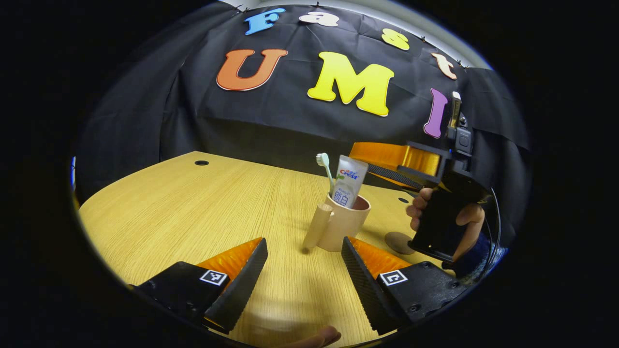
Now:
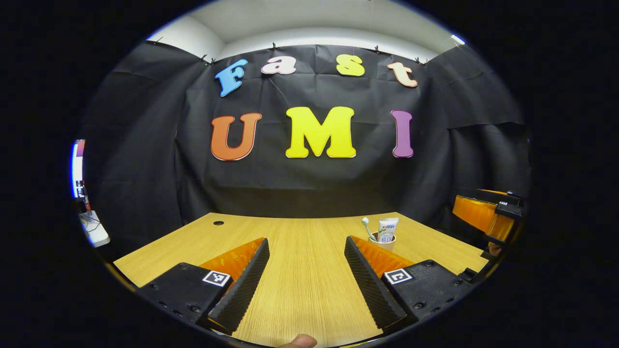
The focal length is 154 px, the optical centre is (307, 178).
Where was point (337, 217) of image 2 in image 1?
hidden
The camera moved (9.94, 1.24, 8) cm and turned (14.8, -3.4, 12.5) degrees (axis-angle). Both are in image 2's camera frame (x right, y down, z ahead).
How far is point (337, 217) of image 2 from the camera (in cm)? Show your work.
Match in image 1: hidden, so can't triangulate
Estimated depth ≈ 53.8 cm
